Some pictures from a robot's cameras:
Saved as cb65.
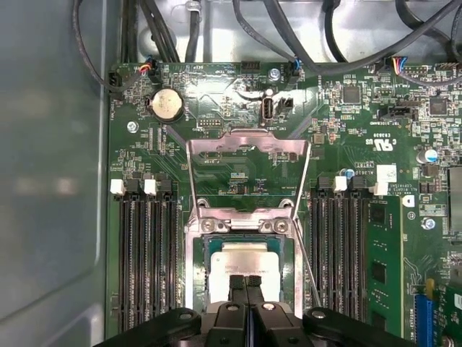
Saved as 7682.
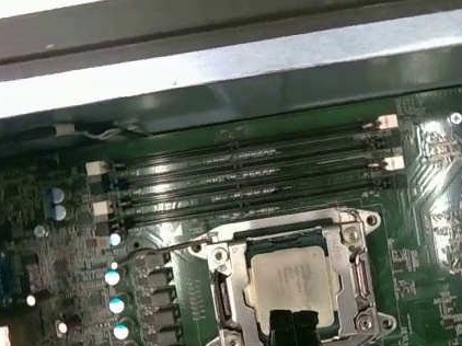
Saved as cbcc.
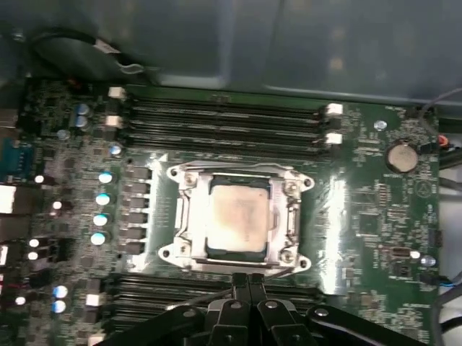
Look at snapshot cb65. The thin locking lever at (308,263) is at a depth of 18.4 centimeters.
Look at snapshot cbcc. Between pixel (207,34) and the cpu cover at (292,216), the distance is 12.4 centimeters.
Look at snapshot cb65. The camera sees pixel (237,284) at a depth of 14.6 centimeters.
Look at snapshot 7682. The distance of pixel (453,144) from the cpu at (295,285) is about 11.2 centimeters.
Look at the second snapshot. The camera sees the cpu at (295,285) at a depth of 22.2 centimeters.
